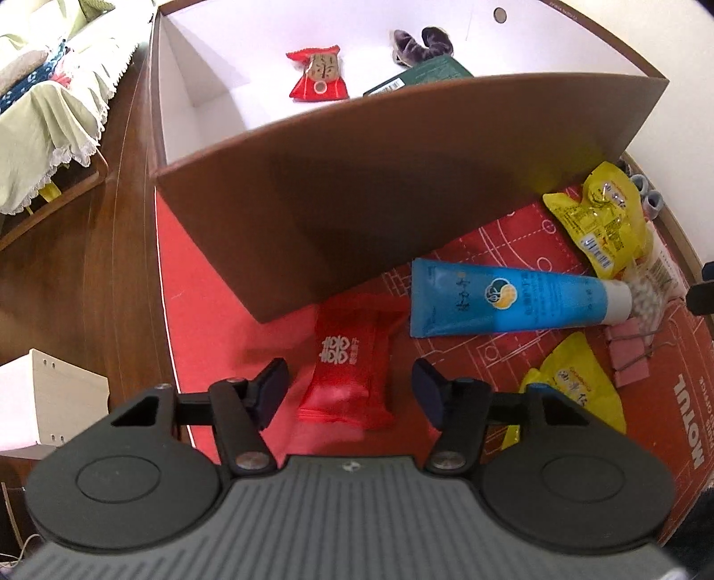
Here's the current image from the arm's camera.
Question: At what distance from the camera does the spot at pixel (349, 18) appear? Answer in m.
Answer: 0.251m, roughly.

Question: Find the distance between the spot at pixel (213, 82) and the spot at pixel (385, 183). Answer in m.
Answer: They're about 0.254m apart.

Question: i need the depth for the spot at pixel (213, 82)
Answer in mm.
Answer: That's 256mm.

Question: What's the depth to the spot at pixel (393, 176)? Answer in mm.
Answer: Estimated at 117mm.

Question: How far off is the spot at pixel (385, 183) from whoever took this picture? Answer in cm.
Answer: The camera is 11.9cm from the spot at pixel (385, 183).

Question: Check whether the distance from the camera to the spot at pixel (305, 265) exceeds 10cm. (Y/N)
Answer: Y

